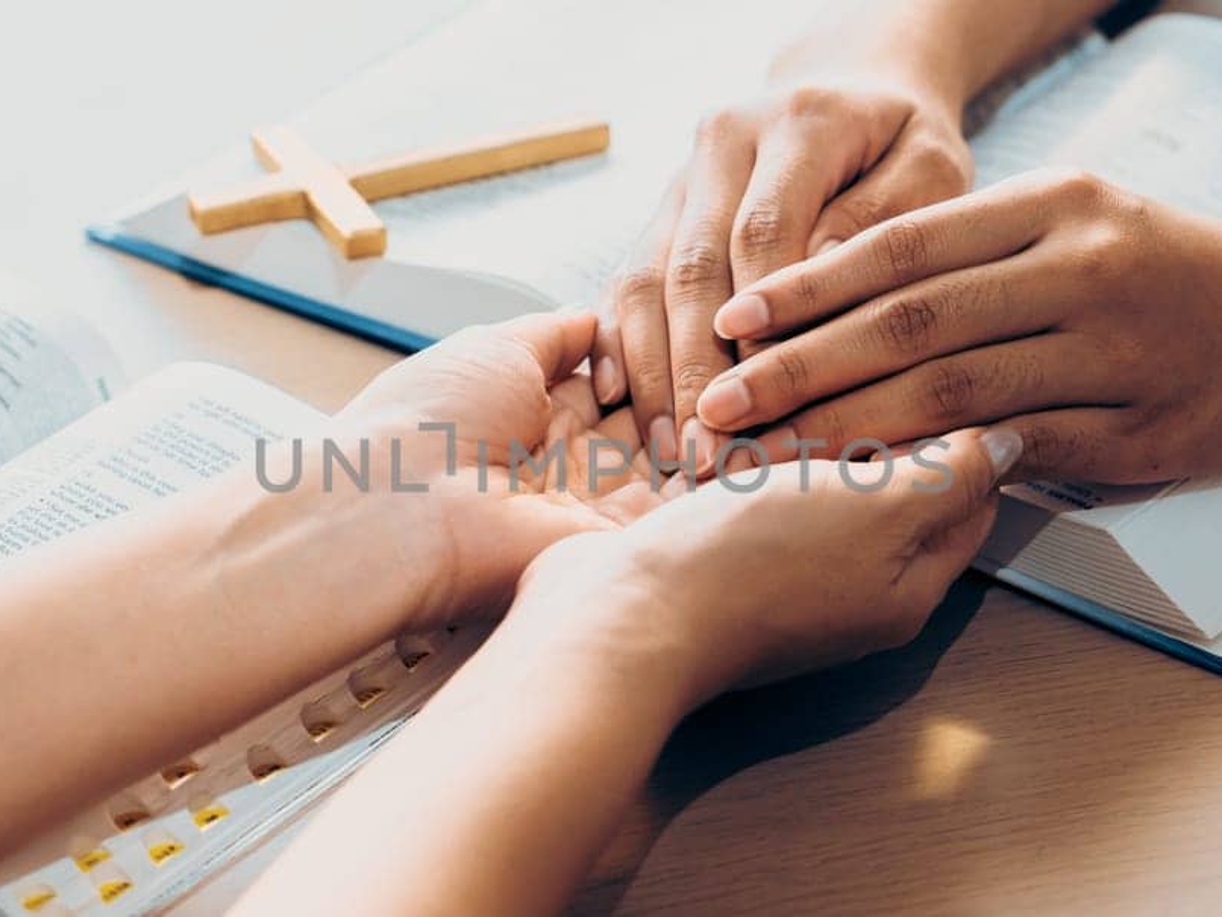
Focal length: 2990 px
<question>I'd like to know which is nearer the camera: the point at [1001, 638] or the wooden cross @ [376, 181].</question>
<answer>the point at [1001, 638]</answer>
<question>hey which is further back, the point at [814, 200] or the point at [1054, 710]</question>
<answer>the point at [814, 200]</answer>
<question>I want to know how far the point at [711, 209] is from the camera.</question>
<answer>30.8 in</answer>
